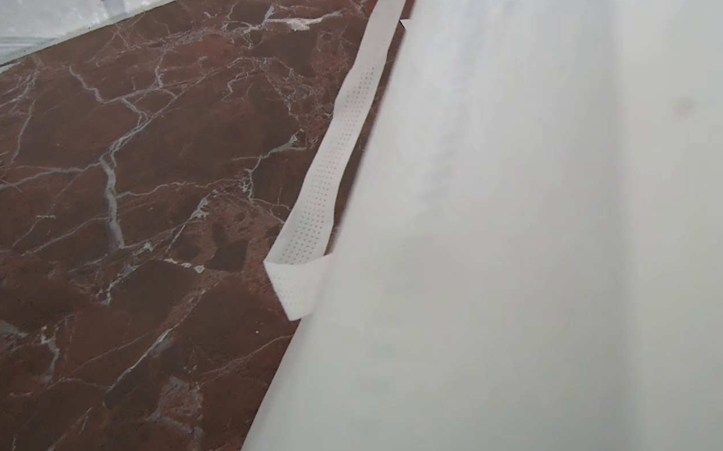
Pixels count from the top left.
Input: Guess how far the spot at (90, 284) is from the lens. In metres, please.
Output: Looks like 0.295 m.
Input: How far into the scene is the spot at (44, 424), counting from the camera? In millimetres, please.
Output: 256 mm, roughly.
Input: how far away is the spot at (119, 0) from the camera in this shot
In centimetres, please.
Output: Its depth is about 44.8 cm.
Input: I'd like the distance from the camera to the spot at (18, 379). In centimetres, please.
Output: 26.7 cm, roughly.
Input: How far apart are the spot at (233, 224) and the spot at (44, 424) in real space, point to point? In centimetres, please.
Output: About 14.5 cm, straight-line.
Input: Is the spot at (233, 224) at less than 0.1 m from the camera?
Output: nope
